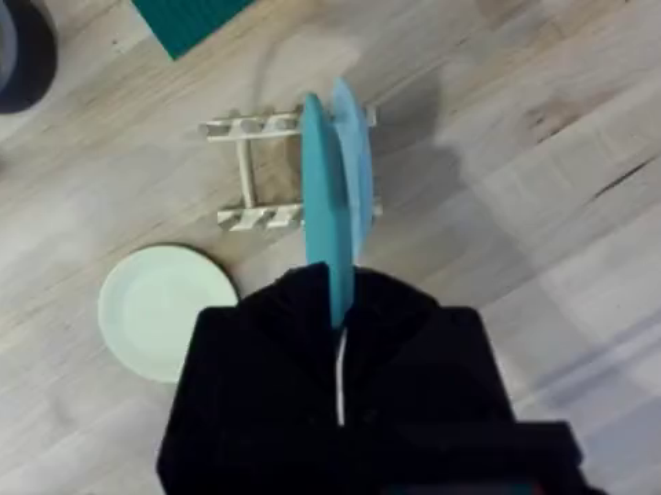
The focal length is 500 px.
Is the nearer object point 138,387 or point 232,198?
point 232,198

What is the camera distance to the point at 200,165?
0.39 meters

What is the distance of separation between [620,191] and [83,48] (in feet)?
1.40

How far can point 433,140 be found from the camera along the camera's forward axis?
1.266ft

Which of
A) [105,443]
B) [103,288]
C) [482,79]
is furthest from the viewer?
[105,443]

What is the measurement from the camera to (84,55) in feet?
1.25

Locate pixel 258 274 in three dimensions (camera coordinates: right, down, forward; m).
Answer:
(-0.059, 0.022, 0.409)

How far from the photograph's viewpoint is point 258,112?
385mm

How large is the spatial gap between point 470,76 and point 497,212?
4.19 inches

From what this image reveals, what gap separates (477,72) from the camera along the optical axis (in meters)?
0.38

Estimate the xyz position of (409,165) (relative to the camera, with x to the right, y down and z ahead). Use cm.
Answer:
(6.1, -6.4, 39.0)

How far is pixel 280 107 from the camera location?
384 millimetres

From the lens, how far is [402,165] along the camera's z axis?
0.39m

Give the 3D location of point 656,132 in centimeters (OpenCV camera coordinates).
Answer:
(24.8, -8.8, 38.1)

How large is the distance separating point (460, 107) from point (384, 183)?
0.08 m

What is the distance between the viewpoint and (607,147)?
384 millimetres

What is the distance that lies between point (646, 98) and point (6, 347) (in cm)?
55.0

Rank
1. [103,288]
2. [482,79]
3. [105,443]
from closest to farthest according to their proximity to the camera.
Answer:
[482,79] → [103,288] → [105,443]

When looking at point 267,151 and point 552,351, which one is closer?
point 267,151

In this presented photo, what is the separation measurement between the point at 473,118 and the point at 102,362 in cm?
36.1

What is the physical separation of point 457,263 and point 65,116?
328 millimetres

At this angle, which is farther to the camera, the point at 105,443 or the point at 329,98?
the point at 105,443

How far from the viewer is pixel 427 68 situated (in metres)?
0.38
